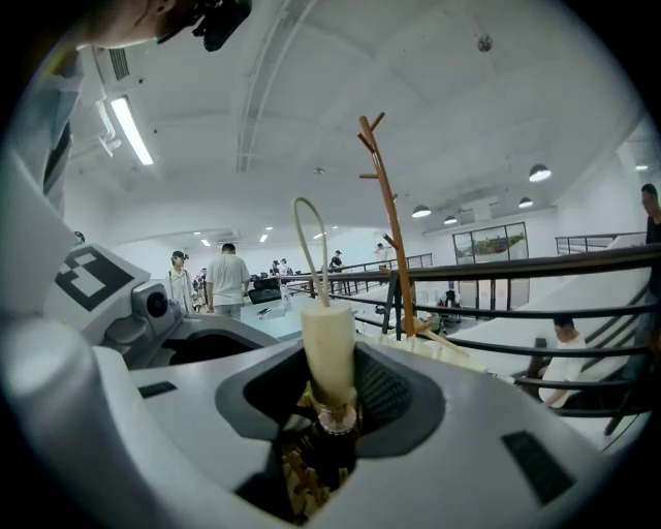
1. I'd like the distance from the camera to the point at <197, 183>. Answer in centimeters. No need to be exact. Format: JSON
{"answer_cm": 229}
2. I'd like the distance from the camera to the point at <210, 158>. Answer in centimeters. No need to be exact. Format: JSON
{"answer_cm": 202}
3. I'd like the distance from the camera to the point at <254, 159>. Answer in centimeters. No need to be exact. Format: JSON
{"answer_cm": 244}
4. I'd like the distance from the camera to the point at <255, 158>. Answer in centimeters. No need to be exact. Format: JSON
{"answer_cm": 242}
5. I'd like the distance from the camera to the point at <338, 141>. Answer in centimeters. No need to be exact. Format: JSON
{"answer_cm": 248}
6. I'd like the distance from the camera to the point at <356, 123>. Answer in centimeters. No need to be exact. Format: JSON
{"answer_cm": 213}
